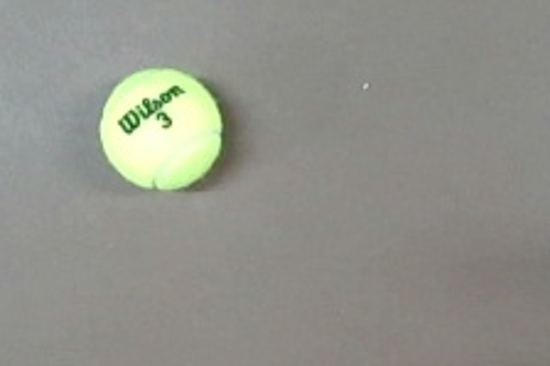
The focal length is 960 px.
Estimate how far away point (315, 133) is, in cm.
57.9
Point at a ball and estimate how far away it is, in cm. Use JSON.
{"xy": [160, 126], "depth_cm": 51.7}
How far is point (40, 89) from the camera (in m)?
0.575
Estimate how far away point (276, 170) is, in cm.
58.3
